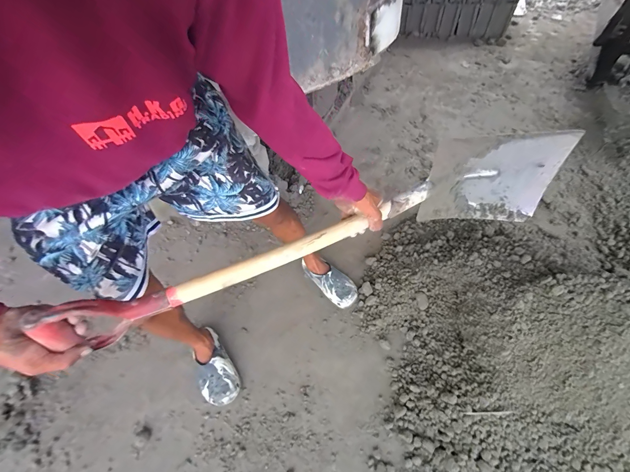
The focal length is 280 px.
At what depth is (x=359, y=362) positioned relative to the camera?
92.4 cm

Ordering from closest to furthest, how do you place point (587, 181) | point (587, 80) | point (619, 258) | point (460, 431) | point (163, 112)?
1. point (163, 112)
2. point (460, 431)
3. point (619, 258)
4. point (587, 181)
5. point (587, 80)

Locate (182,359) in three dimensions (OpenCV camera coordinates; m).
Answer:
(-0.471, 0.442, 1.001)

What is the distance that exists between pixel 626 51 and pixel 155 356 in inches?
120.21

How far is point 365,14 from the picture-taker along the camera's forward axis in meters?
0.90

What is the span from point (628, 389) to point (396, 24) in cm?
131.1

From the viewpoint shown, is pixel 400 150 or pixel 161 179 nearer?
pixel 161 179

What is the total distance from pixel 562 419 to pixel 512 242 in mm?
468

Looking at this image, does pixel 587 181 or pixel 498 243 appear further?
pixel 587 181

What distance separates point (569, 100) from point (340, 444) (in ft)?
7.84

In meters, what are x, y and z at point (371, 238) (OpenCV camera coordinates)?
(0.247, 0.012, 1.235)

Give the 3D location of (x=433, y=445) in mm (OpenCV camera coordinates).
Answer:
(323, 569, 763)

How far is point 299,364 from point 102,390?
0.69 meters

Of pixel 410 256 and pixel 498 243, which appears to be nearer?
pixel 498 243

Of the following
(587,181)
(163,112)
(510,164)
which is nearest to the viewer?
(163,112)

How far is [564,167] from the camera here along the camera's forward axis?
1.43 m

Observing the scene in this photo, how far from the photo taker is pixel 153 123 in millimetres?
258

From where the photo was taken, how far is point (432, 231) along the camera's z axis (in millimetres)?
1097

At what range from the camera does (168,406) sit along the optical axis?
3.001 ft

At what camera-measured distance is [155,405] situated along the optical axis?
0.92 meters

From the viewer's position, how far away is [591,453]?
0.68m

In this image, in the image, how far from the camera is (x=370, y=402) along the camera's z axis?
853 mm

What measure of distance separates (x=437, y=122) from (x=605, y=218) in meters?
0.94
